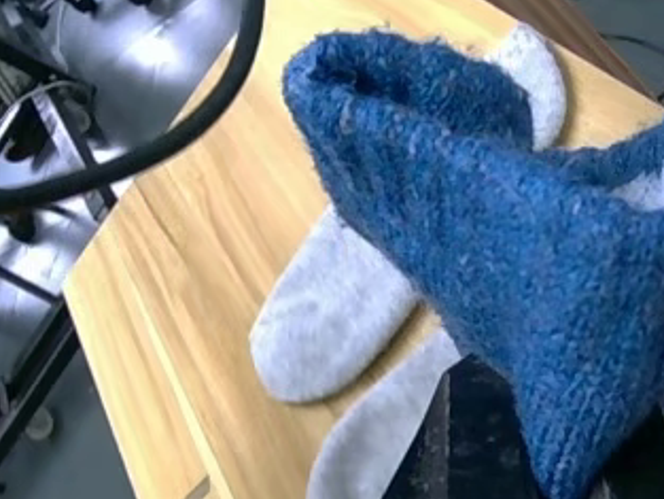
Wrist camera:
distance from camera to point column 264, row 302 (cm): 42.9
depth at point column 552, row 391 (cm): 6.4
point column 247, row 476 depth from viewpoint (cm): 38.6
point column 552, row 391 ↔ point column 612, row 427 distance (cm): 0.6
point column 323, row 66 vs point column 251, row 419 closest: point column 323, row 66
